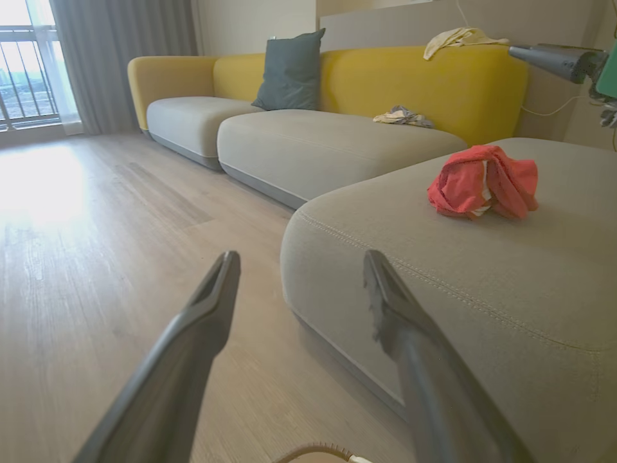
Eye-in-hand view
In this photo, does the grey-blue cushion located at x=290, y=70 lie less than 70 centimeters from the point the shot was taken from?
no
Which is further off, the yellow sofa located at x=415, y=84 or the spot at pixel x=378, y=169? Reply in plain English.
The yellow sofa located at x=415, y=84 lies farther out.
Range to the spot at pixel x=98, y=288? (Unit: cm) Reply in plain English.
Somewhere near 95 centimeters.
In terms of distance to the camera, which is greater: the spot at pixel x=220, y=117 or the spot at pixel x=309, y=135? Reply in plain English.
The spot at pixel x=220, y=117 sits farther back.
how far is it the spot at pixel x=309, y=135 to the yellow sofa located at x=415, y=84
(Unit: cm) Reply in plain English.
It's about 56 centimeters.
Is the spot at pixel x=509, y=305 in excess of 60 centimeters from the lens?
no
